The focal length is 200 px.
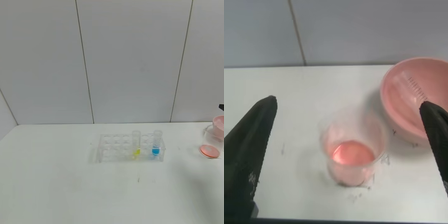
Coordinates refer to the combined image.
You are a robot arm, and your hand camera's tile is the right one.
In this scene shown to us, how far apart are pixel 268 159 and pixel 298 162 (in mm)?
52

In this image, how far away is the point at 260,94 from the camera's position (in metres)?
0.407

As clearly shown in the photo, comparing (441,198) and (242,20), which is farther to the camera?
(242,20)

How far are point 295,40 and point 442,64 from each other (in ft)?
0.865

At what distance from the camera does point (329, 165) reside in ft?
1.059

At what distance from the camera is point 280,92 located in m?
0.406

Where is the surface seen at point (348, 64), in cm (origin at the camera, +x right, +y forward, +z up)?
(2.6, 43.7, 10.1)

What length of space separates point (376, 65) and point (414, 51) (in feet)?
0.255

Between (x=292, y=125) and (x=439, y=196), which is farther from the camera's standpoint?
(x=292, y=125)

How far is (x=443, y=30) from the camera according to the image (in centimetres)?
35.8

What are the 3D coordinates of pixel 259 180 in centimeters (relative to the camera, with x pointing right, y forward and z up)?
(-12.1, 31.6, -10.8)

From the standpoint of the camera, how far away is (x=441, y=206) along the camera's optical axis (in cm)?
28.5

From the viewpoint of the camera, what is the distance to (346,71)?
1.396 feet

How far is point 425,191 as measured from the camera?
0.296 m

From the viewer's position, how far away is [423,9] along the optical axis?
32.6 cm

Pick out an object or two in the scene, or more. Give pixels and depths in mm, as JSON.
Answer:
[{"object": "empty tube", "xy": [415, 88], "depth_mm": 358}]

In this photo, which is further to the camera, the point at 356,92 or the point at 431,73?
the point at 356,92

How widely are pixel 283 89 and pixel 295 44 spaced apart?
93 millimetres
